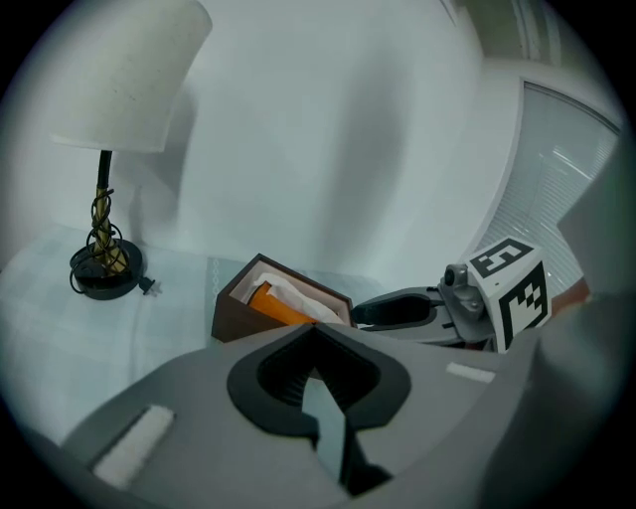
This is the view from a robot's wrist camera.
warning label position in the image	Warning label not found
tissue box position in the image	(236,321)
